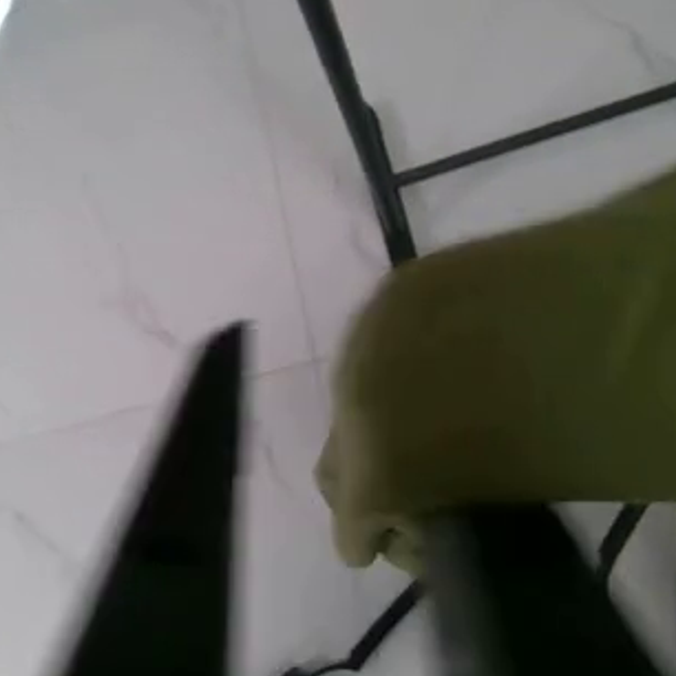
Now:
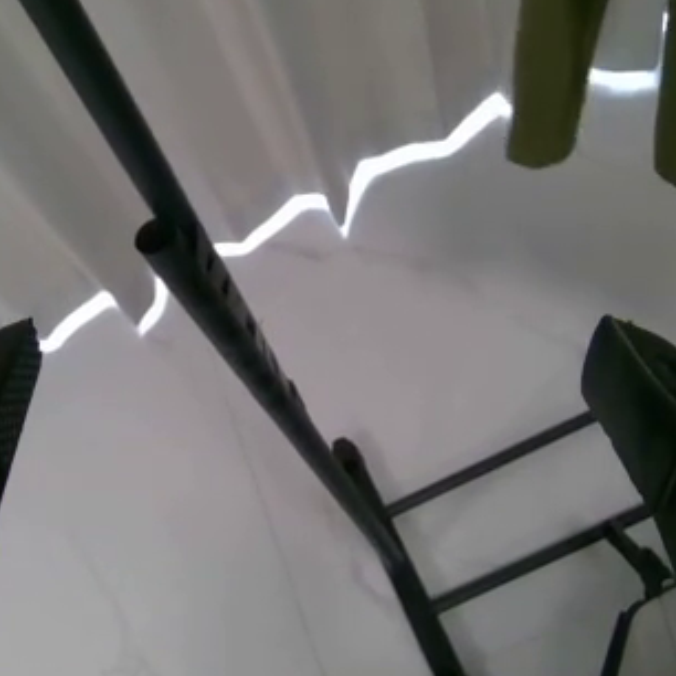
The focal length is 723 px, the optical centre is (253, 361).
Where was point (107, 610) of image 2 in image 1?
[112, 248]
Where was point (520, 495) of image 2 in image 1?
[532, 179]
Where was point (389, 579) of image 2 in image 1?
[385, 244]
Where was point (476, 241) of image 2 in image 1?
out of view
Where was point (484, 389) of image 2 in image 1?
[522, 70]
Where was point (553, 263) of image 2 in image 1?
out of view
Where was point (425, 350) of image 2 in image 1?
[469, 22]
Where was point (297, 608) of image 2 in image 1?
[292, 262]
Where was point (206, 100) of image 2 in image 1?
out of view
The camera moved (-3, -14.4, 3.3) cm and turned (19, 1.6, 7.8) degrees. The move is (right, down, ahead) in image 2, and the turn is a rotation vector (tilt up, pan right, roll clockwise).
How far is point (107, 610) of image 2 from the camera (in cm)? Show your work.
In image 1: (112, 248)
Lens distortion: small
Corrected for the turn = (112, 248) rotated by (-19, -1.6, -7.8) degrees = (92, 511)
Shift in y = 511 - 610 = -99 px
Pixels from centre = 511 - 361 = 150 px
Depth = (focal length × move down - pixels from centre × move ahead) / shift = (723 × (-14.4) - 150 × 3.3) / (-99) = (-10411.2 - 495) / (-99) = -10906.2 / (-99) = 110.2 cm
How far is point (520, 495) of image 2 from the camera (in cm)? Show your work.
In image 1: (532, 179)
Lens distortion: small
Corrected for the turn = (532, 179) rotated by (-19, -1.6, -7.8) degrees = (490, 389)
Shift in y = 389 - 495 = -106 px
Pixels from centre = 389 - 361 = 28 px
Depth = (focal length × move down - pixels from centre × move ahead) / shift = (723 × (-14.4) - 28 × 3.3) / (-106) = (-10411.2 - 92.4) / (-106) = -10503.6 / (-106) = 99.1 cm
